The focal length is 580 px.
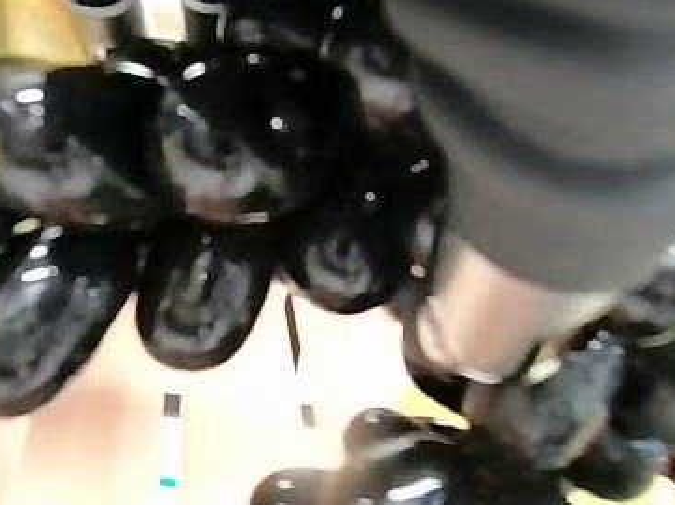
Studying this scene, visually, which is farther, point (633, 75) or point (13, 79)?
point (13, 79)

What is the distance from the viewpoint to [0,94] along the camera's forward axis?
0.262 ft

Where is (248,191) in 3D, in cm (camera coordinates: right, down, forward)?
(-1.3, -0.9, 8.4)

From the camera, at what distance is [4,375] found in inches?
3.30

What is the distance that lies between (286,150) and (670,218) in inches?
1.91

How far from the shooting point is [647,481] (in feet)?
0.400

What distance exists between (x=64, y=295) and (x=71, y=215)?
0.040 feet

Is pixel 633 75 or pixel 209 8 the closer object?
pixel 633 75

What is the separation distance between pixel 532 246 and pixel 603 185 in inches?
0.44

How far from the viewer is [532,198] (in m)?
0.067

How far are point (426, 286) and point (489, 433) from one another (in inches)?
1.23

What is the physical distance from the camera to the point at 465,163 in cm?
7.1

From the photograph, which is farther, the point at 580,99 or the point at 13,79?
the point at 13,79

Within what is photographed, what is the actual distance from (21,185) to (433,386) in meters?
0.082

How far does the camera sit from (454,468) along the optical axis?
0.106 meters

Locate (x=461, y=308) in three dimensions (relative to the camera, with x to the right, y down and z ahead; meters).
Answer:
(0.018, 0.008, 0.086)

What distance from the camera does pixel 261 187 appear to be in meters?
0.085

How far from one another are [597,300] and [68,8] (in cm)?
10.4

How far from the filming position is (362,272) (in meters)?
0.095

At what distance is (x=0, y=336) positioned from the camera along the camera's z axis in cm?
8.3

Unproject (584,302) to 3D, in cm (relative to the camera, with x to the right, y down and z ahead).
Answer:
(3.2, 0.7, 7.8)
